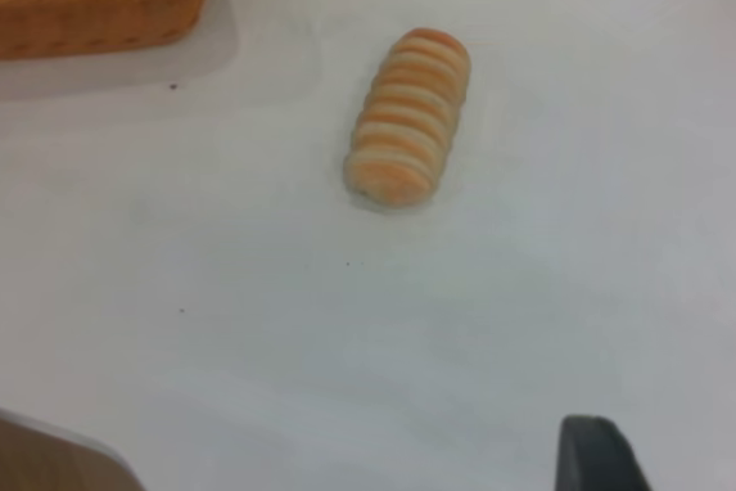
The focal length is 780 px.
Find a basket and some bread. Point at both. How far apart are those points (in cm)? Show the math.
Basket: pixel (34, 8), depth ≈ 46.8 cm
Bread: pixel (407, 120), depth ≈ 50.9 cm
Gap across the image ≈ 23.1 cm
Depth gap = 50.9 − 46.8 = 4.1 cm
Total distance = √(gap across the image² + depth gap²) = √(23.1² + 4.1²) = 23.5 cm
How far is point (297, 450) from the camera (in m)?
0.429
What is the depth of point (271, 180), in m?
0.516
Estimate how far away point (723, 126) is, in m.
0.605
